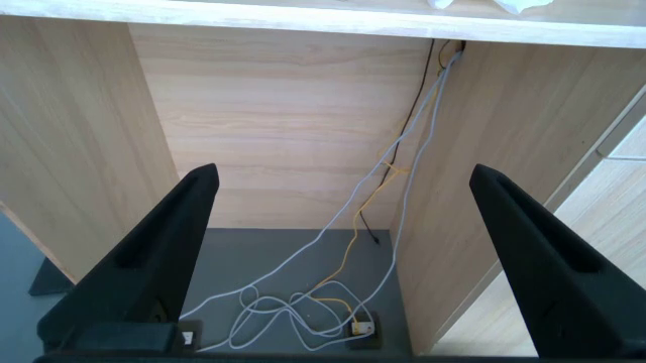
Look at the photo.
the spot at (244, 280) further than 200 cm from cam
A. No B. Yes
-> A.
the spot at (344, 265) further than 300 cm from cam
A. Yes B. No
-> B.
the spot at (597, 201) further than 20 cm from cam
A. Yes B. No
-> A.
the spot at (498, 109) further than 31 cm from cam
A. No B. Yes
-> B.
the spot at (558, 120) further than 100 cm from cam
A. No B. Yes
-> A.
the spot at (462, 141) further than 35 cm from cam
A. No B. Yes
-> B.
